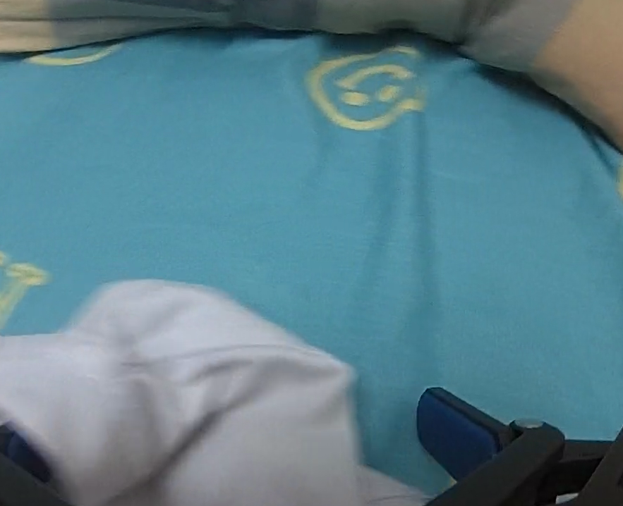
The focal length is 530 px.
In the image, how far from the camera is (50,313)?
174mm

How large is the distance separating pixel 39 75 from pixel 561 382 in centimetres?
31.4

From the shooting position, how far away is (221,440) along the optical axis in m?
0.103

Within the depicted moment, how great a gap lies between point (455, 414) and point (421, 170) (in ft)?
0.466

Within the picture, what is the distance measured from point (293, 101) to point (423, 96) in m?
0.071

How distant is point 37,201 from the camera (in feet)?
0.685

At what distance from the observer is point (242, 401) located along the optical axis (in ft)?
0.346

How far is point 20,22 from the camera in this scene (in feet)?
0.922

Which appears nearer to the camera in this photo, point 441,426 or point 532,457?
point 532,457

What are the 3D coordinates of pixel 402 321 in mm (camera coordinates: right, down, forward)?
(33, 24, 184)

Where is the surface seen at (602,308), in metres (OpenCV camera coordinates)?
(0.121, 0.021, 0.193)

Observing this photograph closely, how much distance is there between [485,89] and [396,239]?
13.4 cm

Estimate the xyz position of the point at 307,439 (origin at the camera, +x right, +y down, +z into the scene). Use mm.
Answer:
(0, 39, 106)

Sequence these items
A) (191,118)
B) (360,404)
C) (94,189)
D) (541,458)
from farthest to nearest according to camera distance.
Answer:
1. (191,118)
2. (94,189)
3. (360,404)
4. (541,458)

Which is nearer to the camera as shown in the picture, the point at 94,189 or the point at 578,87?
the point at 94,189

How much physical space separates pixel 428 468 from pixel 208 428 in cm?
7.8

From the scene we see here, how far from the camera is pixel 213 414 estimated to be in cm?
10.4

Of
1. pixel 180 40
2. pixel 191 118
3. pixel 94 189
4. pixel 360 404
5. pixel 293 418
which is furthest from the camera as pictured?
pixel 180 40

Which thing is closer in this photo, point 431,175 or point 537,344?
point 537,344

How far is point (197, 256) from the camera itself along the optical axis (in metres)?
0.195

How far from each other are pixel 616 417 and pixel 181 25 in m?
0.307

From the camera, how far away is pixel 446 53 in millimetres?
301

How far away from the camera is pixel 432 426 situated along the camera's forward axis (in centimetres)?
12.5
